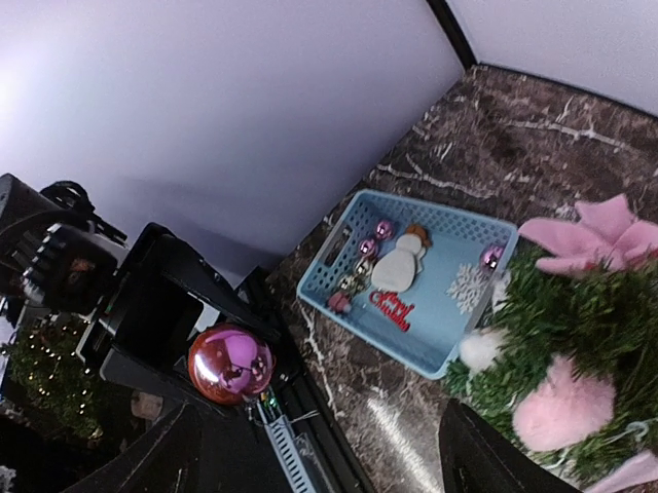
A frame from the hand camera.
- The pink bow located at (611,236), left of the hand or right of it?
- Right
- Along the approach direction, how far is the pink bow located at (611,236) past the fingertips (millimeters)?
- Approximately 94 millimeters
